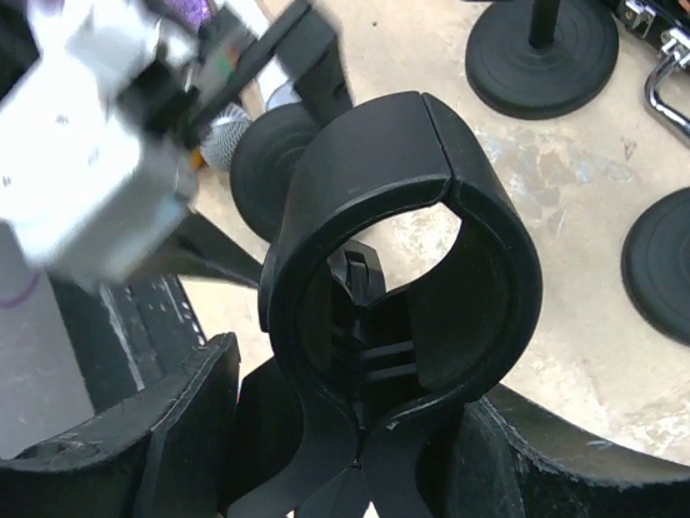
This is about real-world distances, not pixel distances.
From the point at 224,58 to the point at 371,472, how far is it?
0.469ft

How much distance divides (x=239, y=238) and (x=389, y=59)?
7.65 inches

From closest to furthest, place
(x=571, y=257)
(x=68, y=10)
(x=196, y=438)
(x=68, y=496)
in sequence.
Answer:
(x=68, y=496) → (x=196, y=438) → (x=68, y=10) → (x=571, y=257)

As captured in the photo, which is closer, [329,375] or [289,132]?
[329,375]

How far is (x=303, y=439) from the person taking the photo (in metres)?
0.111

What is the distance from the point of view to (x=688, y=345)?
1.146 ft

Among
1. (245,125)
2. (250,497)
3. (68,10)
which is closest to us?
(250,497)

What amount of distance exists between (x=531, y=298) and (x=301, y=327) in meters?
0.040

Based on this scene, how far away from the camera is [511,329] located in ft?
0.314

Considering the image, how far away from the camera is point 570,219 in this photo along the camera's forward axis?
0.389 meters

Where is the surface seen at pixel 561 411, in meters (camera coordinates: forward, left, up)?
(0.359, -0.145, -0.101)

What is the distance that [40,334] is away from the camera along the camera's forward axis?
0.471 meters

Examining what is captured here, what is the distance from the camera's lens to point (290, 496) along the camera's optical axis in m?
0.119

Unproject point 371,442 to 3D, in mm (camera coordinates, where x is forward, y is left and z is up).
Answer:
(110, -6, -38)

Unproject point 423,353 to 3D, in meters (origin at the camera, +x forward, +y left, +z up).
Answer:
(0.114, -0.016, -0.020)

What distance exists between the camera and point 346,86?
0.728ft

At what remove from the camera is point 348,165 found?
9.2cm

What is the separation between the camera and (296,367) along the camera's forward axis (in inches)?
3.90

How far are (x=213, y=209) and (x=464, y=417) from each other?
1.296 feet

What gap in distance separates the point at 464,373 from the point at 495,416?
0.012 m

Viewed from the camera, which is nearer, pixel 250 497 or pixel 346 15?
pixel 250 497

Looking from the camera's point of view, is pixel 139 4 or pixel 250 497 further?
pixel 139 4

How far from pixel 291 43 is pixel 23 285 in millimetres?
422
